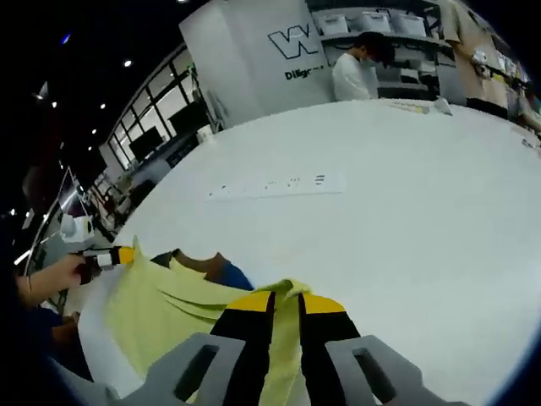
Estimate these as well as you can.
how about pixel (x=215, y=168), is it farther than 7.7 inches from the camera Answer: yep
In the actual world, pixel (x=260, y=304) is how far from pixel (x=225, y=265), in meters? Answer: I get 0.128 meters.
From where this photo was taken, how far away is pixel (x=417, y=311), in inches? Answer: Approximately 4.0 inches.
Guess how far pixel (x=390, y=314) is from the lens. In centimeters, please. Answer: Roughly 11.3 centimeters from the viewpoint.
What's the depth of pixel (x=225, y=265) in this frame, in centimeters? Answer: 20.5 centimeters, roughly.
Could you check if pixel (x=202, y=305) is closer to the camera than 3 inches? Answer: nope
